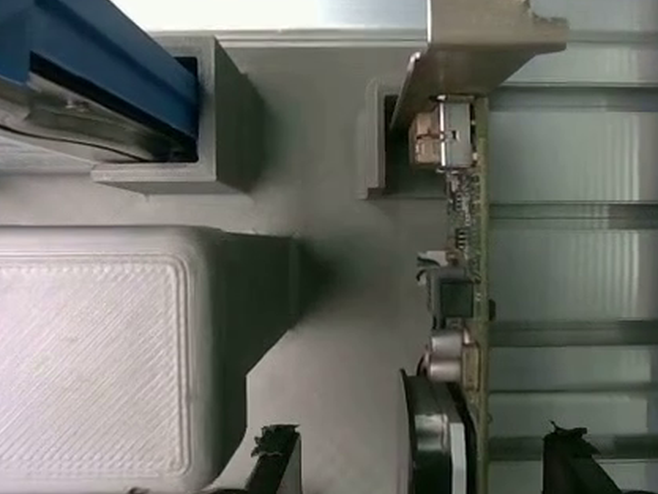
- Could you estimate how far point (600, 93) is from the camera?
a) 73.8 cm
b) 47.7 cm
c) 30.8 cm
d) 19.9 cm
- d
- what depth is point (199, 401) at
a) 6.5 cm
b) 4.5 cm
- a
- Is the camera closer to point (54, 13) than to point (385, 213)?
a) Yes
b) No
- a
- Point (89, 26) or point (352, 251): which one is farther away from the camera?
a) point (352, 251)
b) point (89, 26)
- a
- Could you estimate how far point (294, 51) is from the camera?
a) 20.4 cm
b) 13.3 cm
- a
